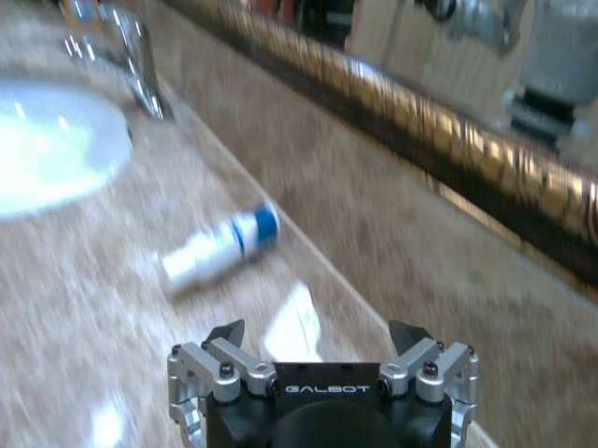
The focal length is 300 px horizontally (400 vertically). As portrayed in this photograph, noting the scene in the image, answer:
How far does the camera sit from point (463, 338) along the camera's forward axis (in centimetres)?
27.1

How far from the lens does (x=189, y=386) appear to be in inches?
6.06

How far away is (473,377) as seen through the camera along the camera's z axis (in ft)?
0.51

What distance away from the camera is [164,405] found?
23.6 cm
